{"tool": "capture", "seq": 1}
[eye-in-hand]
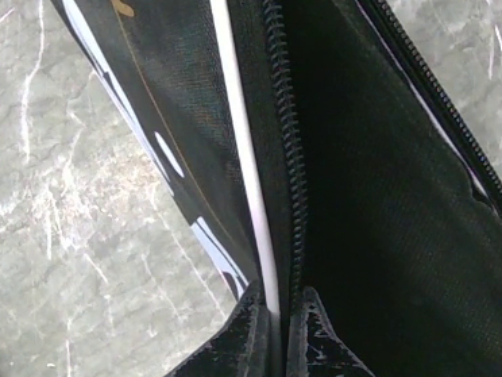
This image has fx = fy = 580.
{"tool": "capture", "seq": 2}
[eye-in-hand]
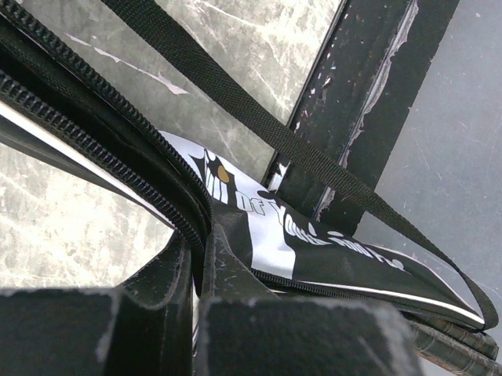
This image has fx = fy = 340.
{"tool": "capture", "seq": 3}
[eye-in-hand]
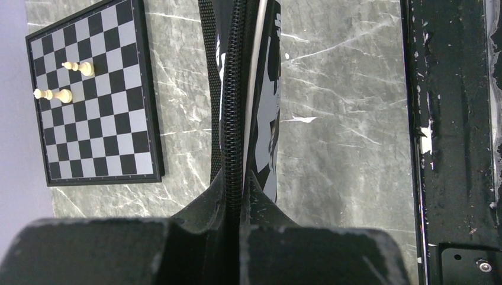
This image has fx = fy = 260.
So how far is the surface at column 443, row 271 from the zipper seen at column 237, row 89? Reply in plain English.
That's roughly 33.0 cm.

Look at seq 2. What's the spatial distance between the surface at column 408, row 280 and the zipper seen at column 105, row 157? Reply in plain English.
Close to 21.8 cm.

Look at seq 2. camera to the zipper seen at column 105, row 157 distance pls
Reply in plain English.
Roughly 8.3 cm.

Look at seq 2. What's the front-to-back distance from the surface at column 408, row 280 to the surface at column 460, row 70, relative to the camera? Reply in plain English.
About 16.8 cm further away.

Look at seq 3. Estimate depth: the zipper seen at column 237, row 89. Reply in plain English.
Approximately 9.4 cm.

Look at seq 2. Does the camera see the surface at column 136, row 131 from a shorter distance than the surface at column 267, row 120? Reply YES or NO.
YES

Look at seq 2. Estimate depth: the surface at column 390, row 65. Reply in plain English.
I'd say 37.0 cm.

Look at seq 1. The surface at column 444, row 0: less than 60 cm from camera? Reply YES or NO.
YES

